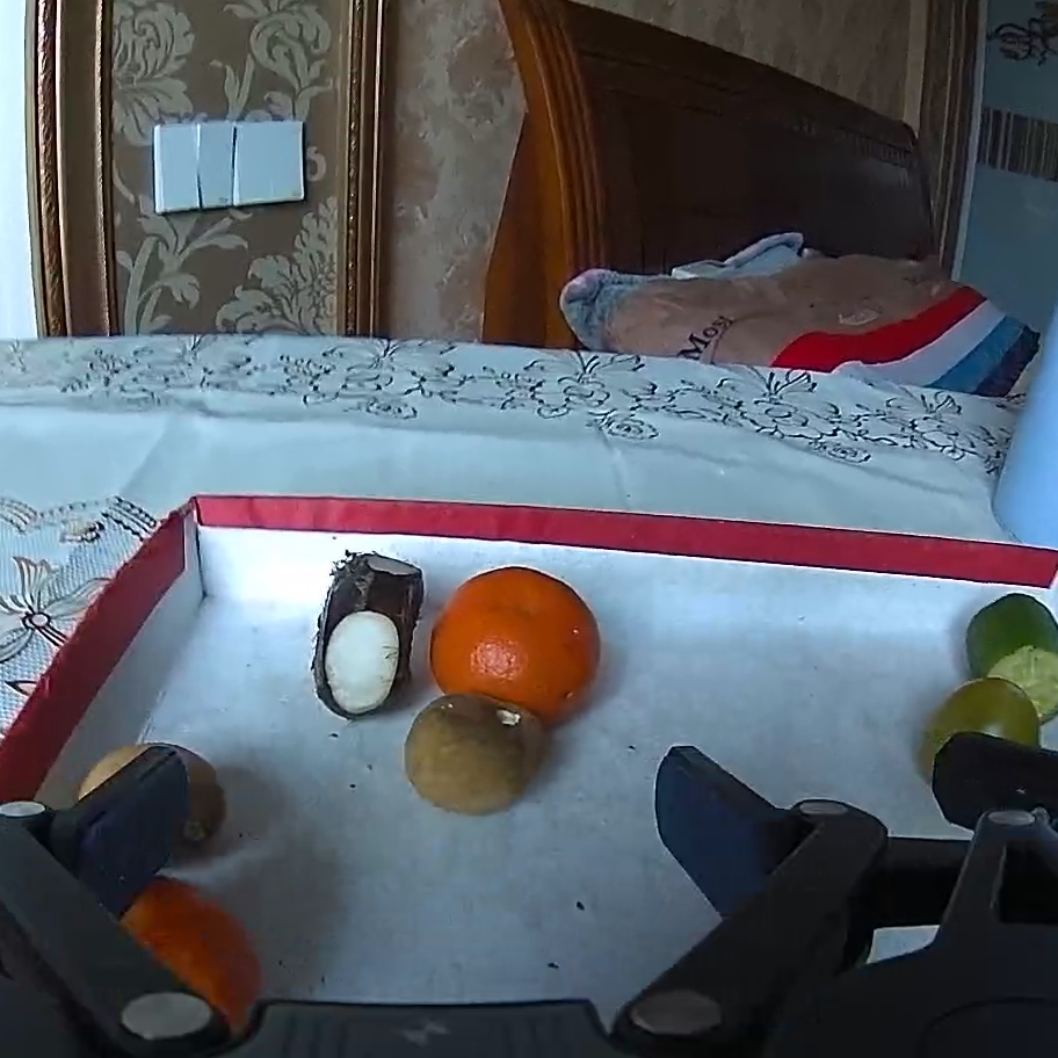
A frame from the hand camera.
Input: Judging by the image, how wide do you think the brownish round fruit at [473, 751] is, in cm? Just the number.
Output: 2.9
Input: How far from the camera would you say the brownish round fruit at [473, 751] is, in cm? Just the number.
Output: 18.5
